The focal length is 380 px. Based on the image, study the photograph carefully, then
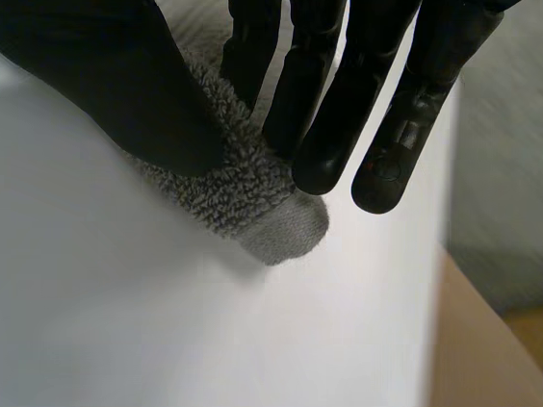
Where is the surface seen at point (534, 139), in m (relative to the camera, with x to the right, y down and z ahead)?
(0.438, -0.106, 0.637)

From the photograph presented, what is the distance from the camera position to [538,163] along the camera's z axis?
657 millimetres

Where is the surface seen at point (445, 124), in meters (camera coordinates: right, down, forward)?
(0.205, -0.093, 0.450)

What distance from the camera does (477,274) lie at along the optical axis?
862mm

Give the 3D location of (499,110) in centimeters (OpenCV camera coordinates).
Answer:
(37.9, -15.6, 63.6)

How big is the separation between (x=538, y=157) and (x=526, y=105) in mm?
99

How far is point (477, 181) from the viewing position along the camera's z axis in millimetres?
727

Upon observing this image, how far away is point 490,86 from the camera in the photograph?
2.030ft

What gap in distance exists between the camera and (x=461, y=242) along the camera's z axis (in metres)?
0.825

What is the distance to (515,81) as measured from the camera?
599 mm

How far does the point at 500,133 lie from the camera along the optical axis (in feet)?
2.155

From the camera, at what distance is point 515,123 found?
0.636 meters

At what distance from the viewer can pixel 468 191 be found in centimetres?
74.8

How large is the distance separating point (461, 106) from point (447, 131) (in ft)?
0.839
